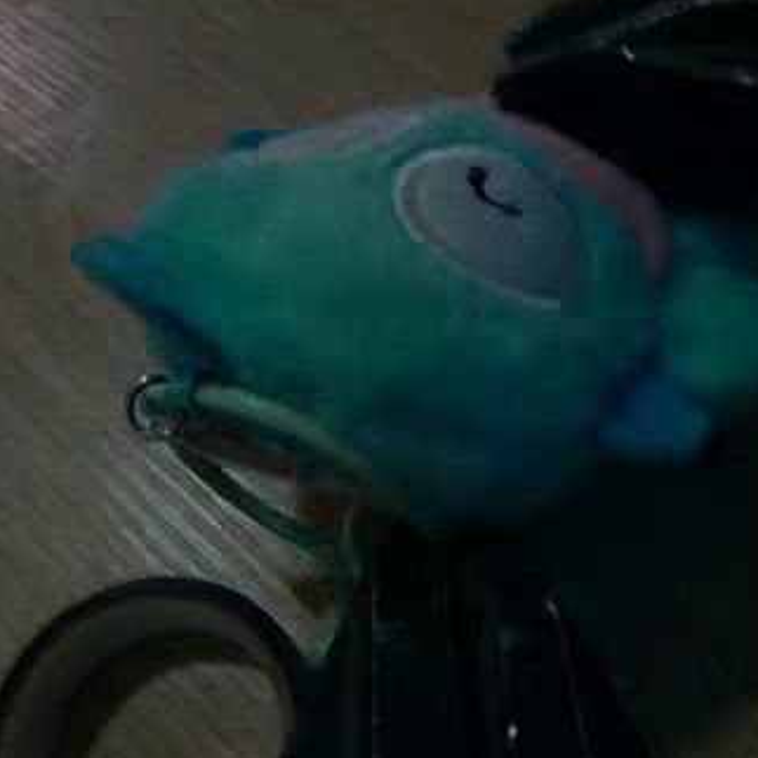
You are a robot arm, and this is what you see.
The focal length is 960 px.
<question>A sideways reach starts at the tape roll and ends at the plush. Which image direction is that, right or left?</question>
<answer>Right.</answer>
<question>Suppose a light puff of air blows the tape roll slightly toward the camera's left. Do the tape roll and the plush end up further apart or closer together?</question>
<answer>Further apart.</answer>
